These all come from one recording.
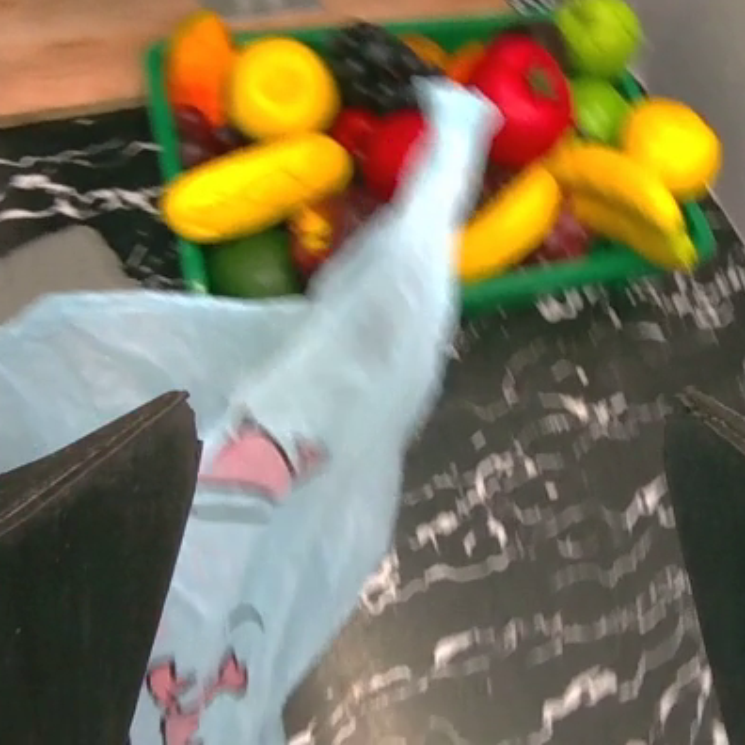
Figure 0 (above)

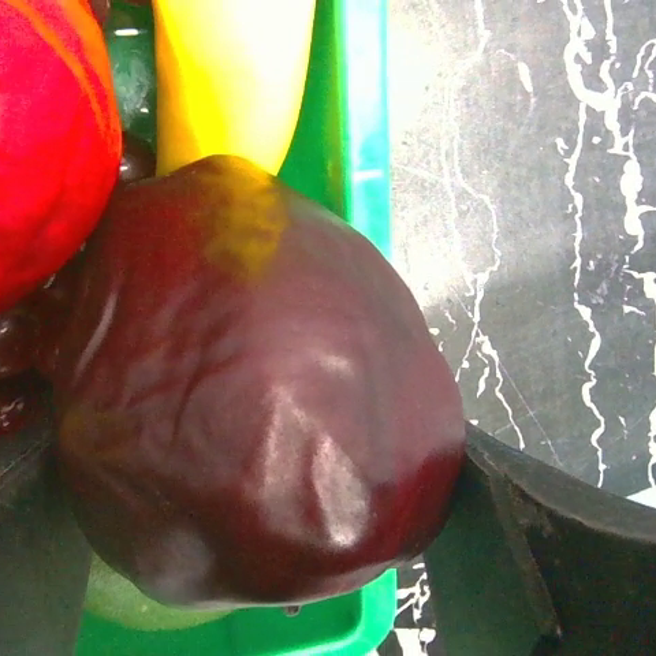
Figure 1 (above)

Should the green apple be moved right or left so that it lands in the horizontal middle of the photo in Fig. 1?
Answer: Right.
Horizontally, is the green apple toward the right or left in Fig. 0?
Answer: Right.
